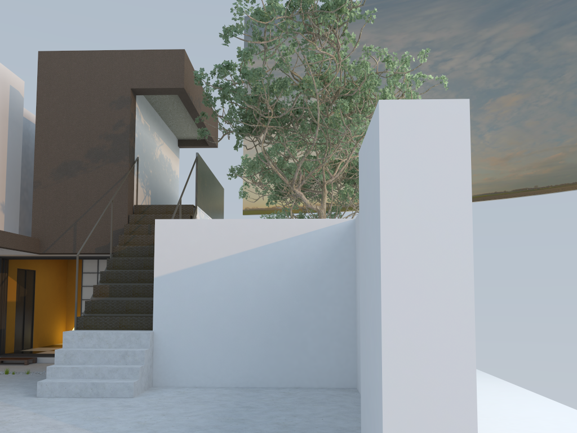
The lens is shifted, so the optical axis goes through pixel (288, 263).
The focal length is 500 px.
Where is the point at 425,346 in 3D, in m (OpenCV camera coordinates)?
(0.72, 0.43, 2.59)

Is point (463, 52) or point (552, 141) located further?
point (463, 52)

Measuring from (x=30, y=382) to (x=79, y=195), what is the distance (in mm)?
3563

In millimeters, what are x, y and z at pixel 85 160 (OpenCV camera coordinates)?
(-3698, -1877, 9057)

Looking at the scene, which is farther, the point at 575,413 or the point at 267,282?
the point at 575,413

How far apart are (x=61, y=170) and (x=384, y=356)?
824cm

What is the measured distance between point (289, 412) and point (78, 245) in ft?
18.7

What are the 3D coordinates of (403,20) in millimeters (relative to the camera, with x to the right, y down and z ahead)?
(4641, -9851, 20135)

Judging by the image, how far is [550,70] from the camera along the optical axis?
17.1 meters

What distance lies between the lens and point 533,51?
689 inches

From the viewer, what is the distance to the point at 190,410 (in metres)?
5.23

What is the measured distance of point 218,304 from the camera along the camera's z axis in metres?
6.67

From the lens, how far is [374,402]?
2844 millimetres

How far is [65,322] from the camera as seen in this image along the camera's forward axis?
12.3 m

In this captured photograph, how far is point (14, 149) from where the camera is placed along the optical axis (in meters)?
10.2

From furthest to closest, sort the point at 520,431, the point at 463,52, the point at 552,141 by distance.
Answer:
the point at 463,52 → the point at 552,141 → the point at 520,431

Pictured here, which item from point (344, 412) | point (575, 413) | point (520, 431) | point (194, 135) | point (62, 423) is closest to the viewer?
point (62, 423)

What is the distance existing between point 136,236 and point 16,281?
359 centimetres

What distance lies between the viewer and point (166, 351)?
664cm

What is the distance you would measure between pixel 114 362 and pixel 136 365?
0.31m

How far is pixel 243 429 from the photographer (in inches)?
175

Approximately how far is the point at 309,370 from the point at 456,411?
4.11 m

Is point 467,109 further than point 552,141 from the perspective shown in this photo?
No
